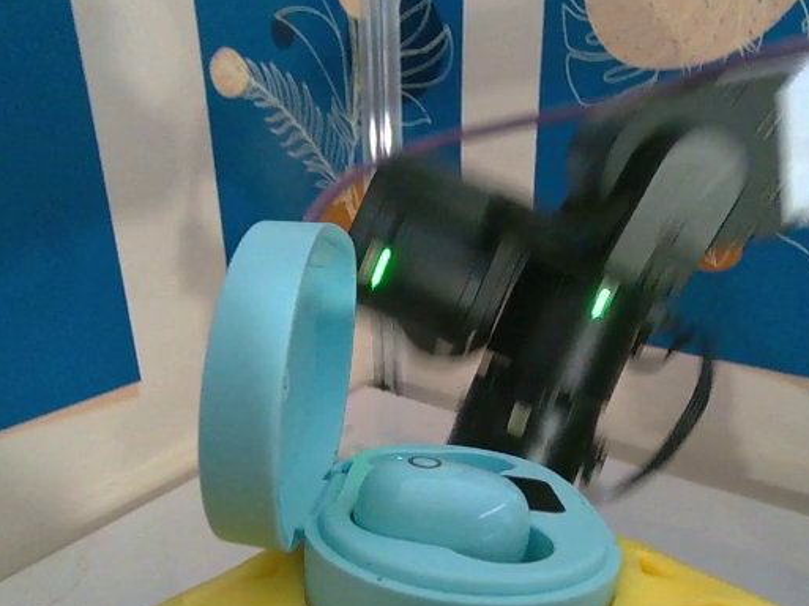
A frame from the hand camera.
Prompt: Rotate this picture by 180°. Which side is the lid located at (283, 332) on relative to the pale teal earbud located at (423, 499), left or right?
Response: Right.

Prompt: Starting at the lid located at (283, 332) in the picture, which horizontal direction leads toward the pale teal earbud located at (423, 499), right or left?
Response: Right.

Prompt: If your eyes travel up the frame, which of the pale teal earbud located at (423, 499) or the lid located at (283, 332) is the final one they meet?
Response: The lid.

